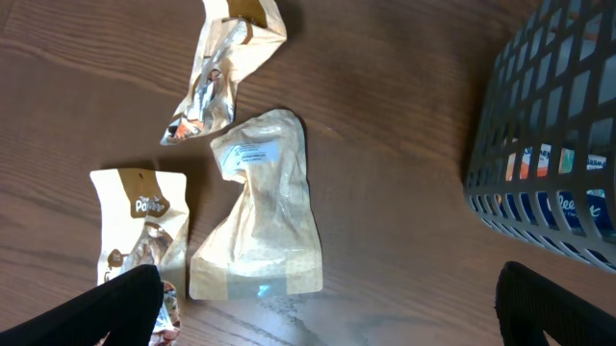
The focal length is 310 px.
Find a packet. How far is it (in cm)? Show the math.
Location: (255, 259)
Endpoints: (246, 121), (257, 296)
Apparent size = √((257 − 246)² + (296 − 121)²) = 175 px
Physical size ≈ 20.9 cm
Depth = focal length × physical size ÷ apparent size = 310 × 20.9 ÷ 175 = 37.0 cm
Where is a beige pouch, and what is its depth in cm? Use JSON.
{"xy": [144, 208], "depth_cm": 39.0}
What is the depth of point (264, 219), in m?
0.351
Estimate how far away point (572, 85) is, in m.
0.188
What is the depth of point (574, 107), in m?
0.179
